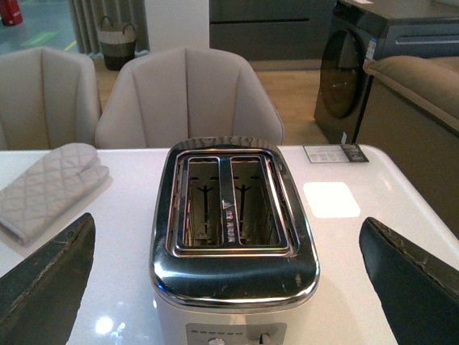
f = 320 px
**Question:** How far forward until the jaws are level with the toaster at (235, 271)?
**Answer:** Projected onto the approach axis, the distance from the fingertips to the toaster at (235, 271) comes to 0.110 meters.

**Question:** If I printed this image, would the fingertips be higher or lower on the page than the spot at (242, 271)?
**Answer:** In the image, the fingertips appear higher than the spot at (242, 271).

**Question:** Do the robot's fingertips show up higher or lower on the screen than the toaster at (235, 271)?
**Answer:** The robot's fingertips are higher in the shot.

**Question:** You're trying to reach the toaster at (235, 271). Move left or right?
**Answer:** The toaster at (235, 271) is positioned to the gripper's right.

